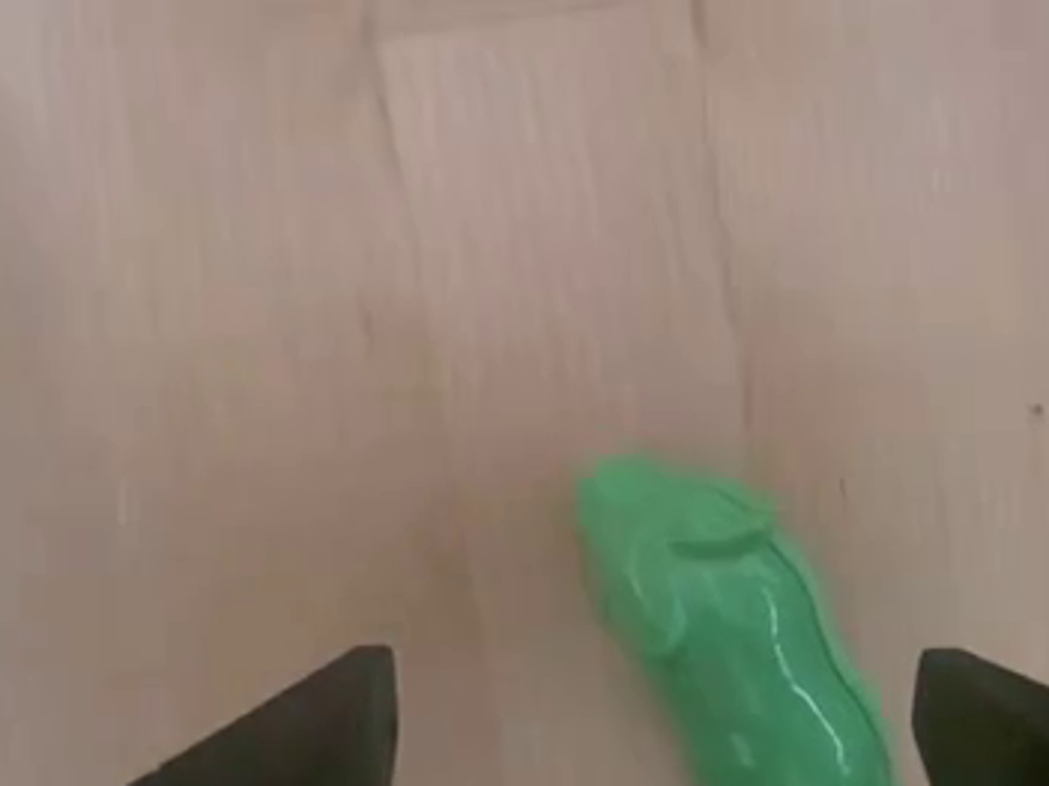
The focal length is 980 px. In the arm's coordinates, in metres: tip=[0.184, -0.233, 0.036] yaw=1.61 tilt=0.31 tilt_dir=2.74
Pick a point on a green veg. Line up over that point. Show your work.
Green veg: at (754, 718)
Going straight down, the gripper lands at: (578, 633)
Gap right in the image ~ 0.020 m
Gap up in the image ~ -0.008 m
Image right, in the arm's axes = (cos(yaw), sin(yaw)) = (cos(1.61), sin(1.61)) = (-0.039, 0.999)
Image up, in the arm's axes = (-sin(yaw), cos(yaw)) = (-0.999, -0.039)
Move = gap right * image right + gap up * image up = 0.020 * (-0.039, 0.999) + (-0.008) * (-0.999, -0.039) = (0.007, 0.020) m
New position = tip + move = (0.184, -0.233) + (0.007, 0.020) = (0.191, -0.213) m
Distance to move = sqrt(0.007**2 + 0.020**2) = 0.021 m
Lined up before the move (within 0.02 m)? 0.021 >= 0.02, so no
